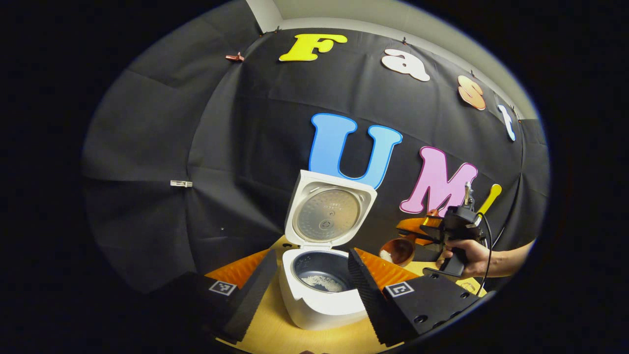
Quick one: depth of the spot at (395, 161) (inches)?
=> 20.6in
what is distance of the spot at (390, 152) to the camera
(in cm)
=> 51.7cm
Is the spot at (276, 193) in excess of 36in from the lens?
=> no
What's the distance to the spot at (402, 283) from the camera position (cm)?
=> 6.3cm
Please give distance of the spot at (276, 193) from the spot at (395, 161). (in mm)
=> 491mm
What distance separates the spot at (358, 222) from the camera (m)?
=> 0.478m
